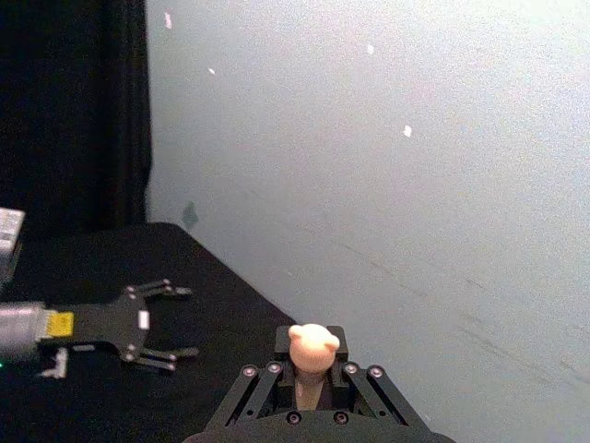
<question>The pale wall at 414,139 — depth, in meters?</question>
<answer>0.433 m</answer>
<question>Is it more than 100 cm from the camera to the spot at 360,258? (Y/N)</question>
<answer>N</answer>
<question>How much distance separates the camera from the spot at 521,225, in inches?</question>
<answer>14.4 in</answer>
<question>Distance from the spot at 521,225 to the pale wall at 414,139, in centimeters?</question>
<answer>15.0 cm</answer>
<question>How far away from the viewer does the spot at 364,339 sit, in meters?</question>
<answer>0.534 m</answer>
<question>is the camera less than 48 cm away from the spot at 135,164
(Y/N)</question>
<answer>N</answer>
